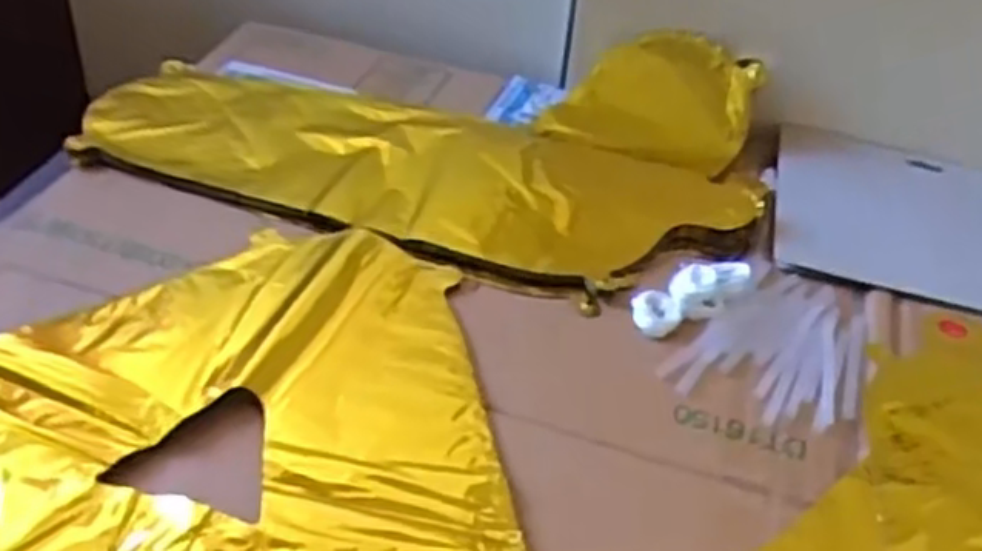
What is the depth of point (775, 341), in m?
0.53
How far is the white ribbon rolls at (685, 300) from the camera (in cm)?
54.4
